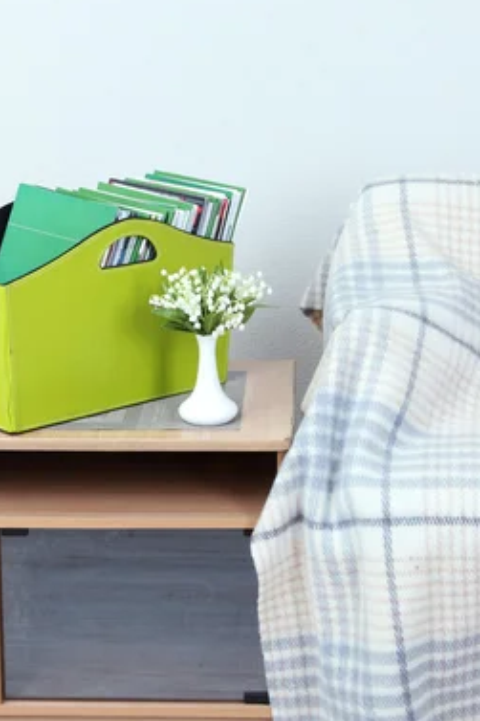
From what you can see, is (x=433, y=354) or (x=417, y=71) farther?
(x=417, y=71)

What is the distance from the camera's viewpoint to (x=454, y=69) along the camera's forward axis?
2.40 metres

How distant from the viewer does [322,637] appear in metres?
1.87

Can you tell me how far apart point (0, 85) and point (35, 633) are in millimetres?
904

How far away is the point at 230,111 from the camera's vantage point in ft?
7.96

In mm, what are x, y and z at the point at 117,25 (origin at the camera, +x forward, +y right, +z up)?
(2388, -189, 518)

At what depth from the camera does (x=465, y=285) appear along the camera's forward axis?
6.93 feet

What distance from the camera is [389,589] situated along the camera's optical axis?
180 cm

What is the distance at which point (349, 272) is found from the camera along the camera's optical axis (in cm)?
216

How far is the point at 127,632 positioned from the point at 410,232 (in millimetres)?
677

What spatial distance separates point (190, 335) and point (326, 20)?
625mm

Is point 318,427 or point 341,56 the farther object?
point 341,56

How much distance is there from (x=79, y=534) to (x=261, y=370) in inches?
16.1

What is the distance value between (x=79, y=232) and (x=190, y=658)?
0.57m

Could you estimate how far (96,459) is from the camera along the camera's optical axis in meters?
2.13

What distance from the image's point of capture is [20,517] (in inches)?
75.5

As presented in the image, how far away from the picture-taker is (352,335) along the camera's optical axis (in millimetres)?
1955

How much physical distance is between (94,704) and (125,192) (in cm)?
68

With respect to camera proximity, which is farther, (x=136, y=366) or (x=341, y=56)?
(x=341, y=56)

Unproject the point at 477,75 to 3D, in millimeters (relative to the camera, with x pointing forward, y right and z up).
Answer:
(2402, 368, 442)

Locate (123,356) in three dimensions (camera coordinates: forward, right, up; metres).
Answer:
(1.99, -0.15, 0.00)
